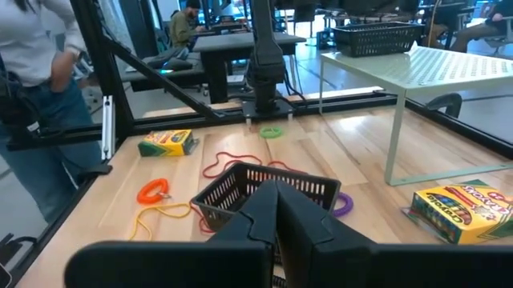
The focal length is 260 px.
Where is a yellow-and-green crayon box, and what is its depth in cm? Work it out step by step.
Position in the image: (171, 142)
Edges: (139, 144), (195, 142)
Size in the image = √((195 - 139)² + (144 - 142)²) = 56 px
Real size ≈ 11.5 cm
Depth = focal length · real size / size in the image = 260 · 11.5 / 56 = 53.4 cm
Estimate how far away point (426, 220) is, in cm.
32.4
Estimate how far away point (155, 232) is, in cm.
35.0
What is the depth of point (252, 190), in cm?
39.9
